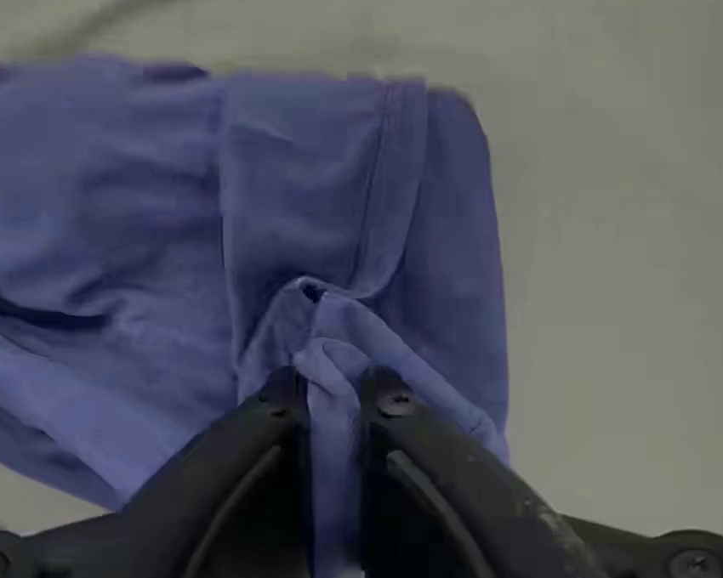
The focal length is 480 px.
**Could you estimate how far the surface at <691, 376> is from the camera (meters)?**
0.19

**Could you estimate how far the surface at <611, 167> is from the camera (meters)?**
0.20

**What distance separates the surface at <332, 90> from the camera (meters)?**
0.19

